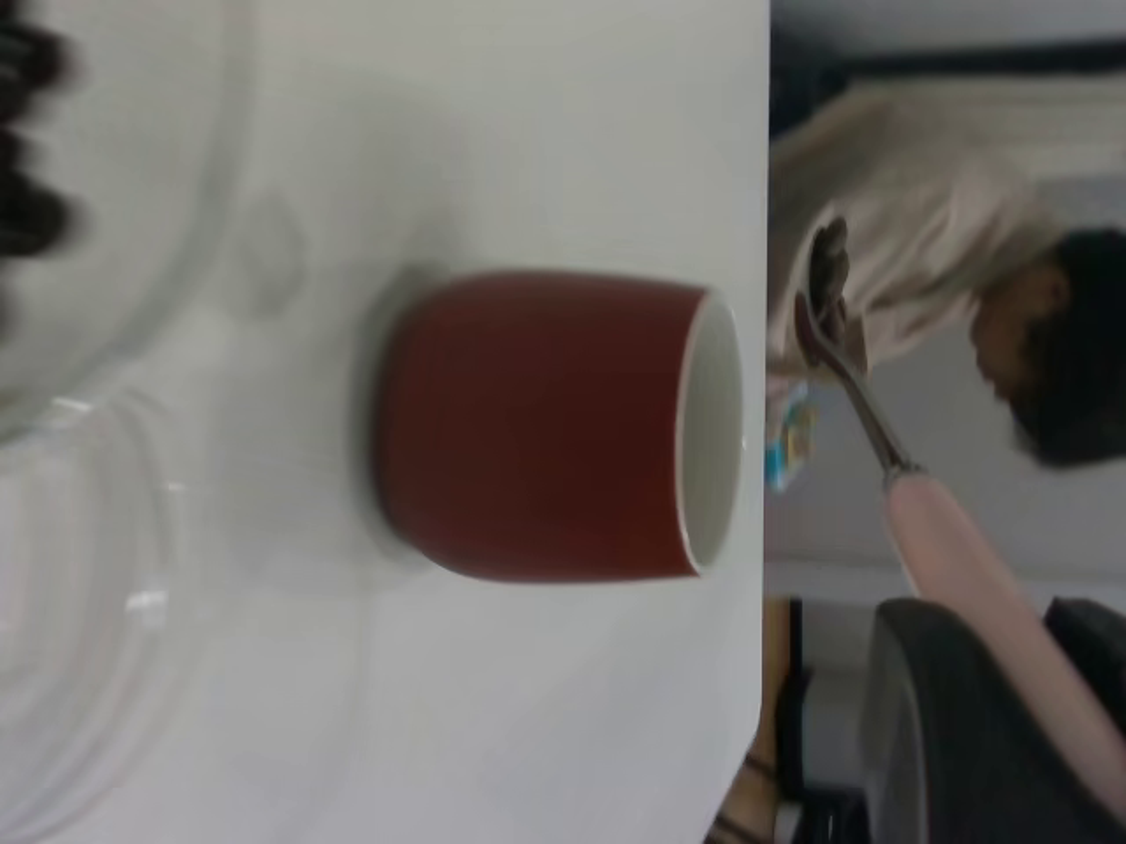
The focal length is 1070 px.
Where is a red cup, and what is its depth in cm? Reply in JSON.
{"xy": [528, 424], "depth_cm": 27.5}
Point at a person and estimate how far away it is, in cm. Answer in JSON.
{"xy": [933, 229], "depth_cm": 120.5}
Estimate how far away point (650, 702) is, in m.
0.577
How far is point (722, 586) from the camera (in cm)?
73.3
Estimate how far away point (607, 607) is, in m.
0.504
